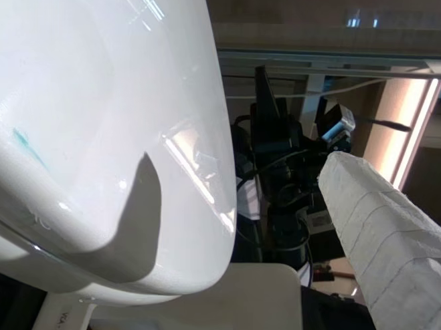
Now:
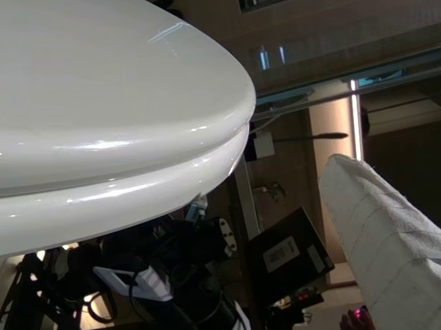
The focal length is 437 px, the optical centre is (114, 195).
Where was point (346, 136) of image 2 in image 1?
[407, 130]
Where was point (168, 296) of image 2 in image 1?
[256, 216]
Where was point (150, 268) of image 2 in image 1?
[253, 181]
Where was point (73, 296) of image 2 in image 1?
hidden
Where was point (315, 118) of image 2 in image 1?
[385, 100]
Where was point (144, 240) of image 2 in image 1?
[264, 147]
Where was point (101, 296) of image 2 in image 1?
hidden
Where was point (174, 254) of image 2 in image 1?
[284, 173]
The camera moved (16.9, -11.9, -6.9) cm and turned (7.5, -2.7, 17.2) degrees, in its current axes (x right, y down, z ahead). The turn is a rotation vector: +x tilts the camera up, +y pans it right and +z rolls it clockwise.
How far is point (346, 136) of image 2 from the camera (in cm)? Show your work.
Match in image 1: (407, 130)
Lens distortion: small
With the camera's turn undone = (407, 130) rotated by (-7.5, 2.7, -17.2) degrees = (406, 99)
Parallax in x = 406 - 346 = 60 px
Pixels from centre = 406 - 114 = 292 px
Depth = (focal length * move right - pixels from centre * move ahead) / parallax = (437 * 16.9 - 292 * (-6.9)) / 60 = (7385.3 - (-2014.8)) / 60 = 9400.1 / 60 = 156.7 cm
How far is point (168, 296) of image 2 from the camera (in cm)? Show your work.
Match in image 1: (256, 216)
Lens distortion: small
With the camera's turn undone = (256, 216) rotated by (-7.5, 2.7, -17.2) degrees = (289, 226)
Parallax in x = 289 - 168 = 121 px
Pixels from centre = 289 - 114 = 175 px
Depth = (focal length * move right - pixels from centre * move ahead) / parallax = (437 * 16.9 - 175 * (-6.9)) / 121 = (7385.3 - (-1207.5)) / 121 = 8592.8 / 121 = 71.0 cm
